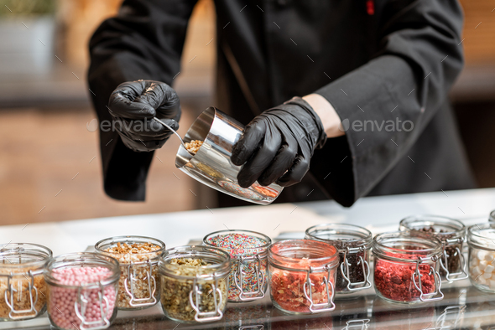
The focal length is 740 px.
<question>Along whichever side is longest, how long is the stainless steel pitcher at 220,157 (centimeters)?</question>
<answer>13.9</answer>
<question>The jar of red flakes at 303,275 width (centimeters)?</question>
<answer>9.4</answer>
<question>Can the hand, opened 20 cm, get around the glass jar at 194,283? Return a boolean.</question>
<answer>true</answer>
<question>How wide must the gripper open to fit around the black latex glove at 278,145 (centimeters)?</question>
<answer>9.8</answer>
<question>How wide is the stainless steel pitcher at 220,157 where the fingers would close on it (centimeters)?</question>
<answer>9.0</answer>
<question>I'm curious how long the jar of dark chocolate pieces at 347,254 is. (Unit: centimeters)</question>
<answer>9.7</answer>
